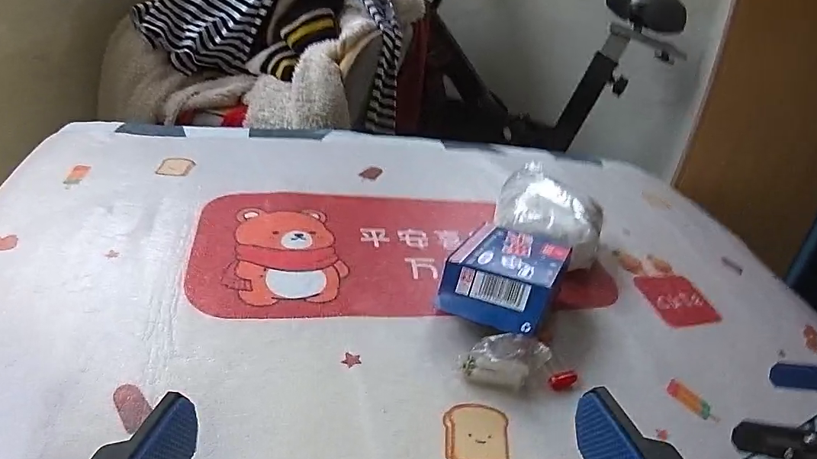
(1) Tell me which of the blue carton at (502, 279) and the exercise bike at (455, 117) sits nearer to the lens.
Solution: The blue carton is in front.
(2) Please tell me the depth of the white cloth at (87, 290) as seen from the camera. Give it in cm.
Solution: 30.4 centimeters.
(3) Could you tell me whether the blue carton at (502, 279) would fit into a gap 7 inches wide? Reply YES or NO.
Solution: YES
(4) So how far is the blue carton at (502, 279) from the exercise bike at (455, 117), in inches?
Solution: 37.4 inches
